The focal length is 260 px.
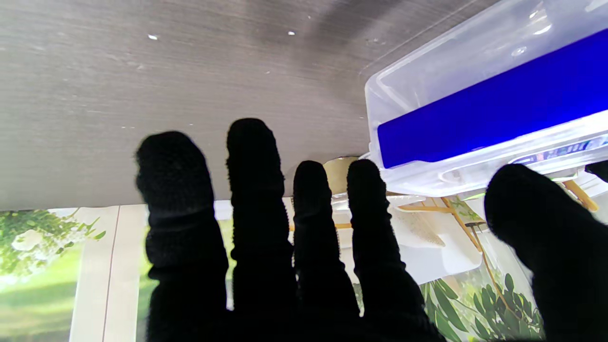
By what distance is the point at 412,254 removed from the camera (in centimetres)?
58.0

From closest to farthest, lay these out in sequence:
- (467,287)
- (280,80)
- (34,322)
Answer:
(280,80), (34,322), (467,287)

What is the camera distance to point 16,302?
1.197 ft

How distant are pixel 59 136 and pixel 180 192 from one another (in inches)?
8.47

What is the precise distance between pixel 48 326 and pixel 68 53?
0.449m

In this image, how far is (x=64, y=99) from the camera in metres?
0.159

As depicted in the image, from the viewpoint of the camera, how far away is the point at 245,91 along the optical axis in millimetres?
176

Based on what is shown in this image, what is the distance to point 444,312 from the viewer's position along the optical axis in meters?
0.536

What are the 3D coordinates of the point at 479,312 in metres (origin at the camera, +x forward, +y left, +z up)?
(0.569, -0.376, -0.320)

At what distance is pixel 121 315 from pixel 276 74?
44.9 centimetres

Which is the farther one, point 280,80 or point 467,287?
point 467,287

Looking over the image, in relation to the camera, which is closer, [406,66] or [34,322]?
[406,66]

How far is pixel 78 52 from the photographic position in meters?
0.127

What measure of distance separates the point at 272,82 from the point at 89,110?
12.4 cm

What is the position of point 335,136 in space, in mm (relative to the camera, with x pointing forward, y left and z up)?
(267, -26, 33)

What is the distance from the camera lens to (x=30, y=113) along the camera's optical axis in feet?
0.547

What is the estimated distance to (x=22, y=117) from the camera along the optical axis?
16.9cm
